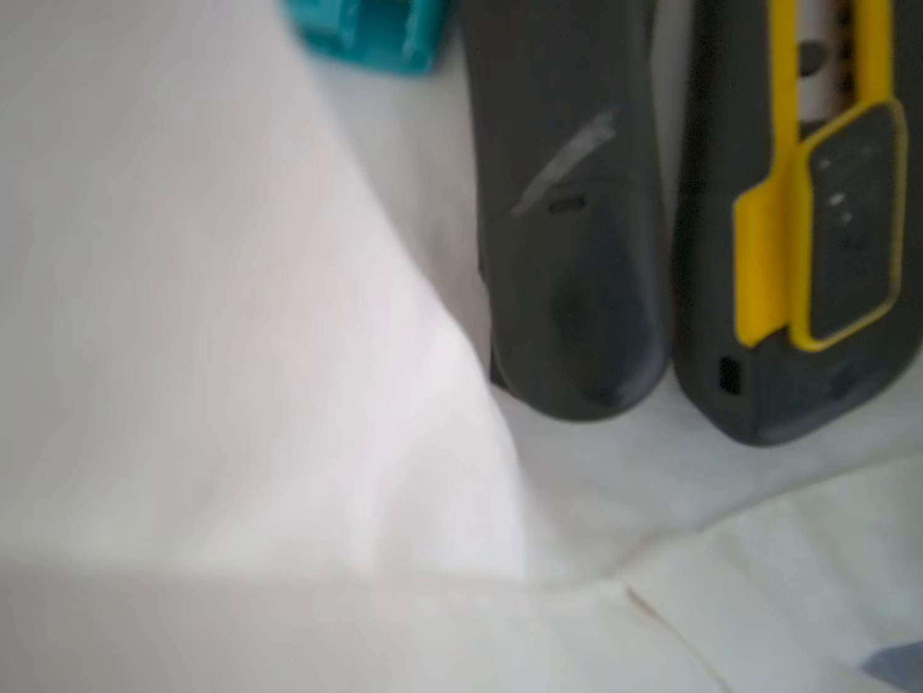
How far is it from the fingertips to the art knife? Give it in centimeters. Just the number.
10.1
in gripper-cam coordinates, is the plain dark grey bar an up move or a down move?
up
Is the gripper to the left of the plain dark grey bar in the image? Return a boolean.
True
